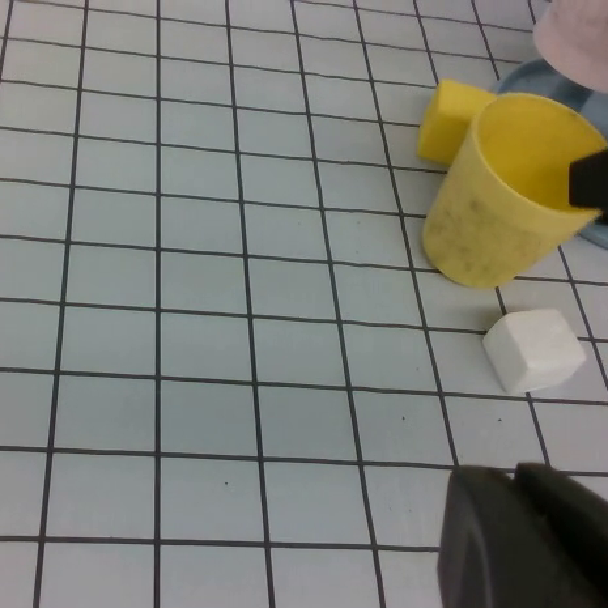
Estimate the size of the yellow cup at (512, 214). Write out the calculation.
Actual span ≈ 10.8 cm
Opposite edges: (479, 286), (564, 106)
Span in the image = sqrt((564 - 479)^2 + (286 - 106)^2) = 199 px
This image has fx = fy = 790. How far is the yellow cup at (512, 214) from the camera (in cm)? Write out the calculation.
Distance = focal length * actual span / span in the image = 790 * 10.8 / 199 = 42.9 cm
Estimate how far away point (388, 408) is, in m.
0.42
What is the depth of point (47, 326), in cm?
41.6
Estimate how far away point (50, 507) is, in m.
0.36
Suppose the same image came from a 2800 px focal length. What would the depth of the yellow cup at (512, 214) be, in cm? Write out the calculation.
Distance = focal length * actual span / span in the image = 2800 * 10.8 / 199 = 152.0 cm
